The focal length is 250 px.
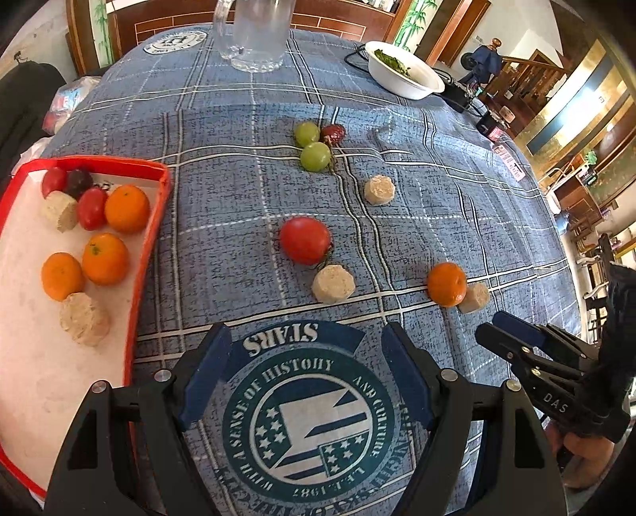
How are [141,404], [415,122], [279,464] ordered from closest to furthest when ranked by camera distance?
[141,404]
[279,464]
[415,122]

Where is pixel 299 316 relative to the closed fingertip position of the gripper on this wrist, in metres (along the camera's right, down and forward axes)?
(-0.004, 0.002, 0.029)

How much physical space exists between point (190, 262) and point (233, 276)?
0.033 m

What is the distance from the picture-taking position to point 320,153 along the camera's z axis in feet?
0.643

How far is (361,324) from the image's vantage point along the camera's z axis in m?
0.166

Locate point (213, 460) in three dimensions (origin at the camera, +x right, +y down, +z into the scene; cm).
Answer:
(-5.9, 12.9, 11.0)

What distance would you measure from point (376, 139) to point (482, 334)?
22.3cm

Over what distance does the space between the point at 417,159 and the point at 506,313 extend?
0.619 ft

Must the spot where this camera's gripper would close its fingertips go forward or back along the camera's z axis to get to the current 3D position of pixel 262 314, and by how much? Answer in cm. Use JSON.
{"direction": "forward", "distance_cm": 2.3}

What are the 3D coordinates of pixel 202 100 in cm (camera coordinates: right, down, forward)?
(-11.9, -18.5, 22.0)

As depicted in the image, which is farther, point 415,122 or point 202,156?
point 415,122

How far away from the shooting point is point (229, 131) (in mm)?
208

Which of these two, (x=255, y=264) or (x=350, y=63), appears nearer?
(x=255, y=264)

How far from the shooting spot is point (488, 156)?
310 millimetres

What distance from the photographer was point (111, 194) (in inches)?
5.06

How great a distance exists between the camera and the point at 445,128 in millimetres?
289

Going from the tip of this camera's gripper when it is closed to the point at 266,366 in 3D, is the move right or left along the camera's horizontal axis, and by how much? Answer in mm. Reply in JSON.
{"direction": "left", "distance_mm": 24}

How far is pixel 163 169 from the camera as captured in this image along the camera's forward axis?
14.8cm

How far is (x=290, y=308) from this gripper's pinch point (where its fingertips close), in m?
0.032

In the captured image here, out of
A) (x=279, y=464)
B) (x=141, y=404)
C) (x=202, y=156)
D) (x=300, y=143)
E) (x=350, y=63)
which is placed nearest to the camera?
(x=141, y=404)

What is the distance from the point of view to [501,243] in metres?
0.228

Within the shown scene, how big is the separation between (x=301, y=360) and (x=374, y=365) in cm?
5.3

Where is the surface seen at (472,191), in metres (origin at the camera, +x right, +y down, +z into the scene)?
(0.223, -0.093, 0.263)

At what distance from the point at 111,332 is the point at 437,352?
0.805ft

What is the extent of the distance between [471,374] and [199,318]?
0.228 m

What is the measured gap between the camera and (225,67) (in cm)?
25.9
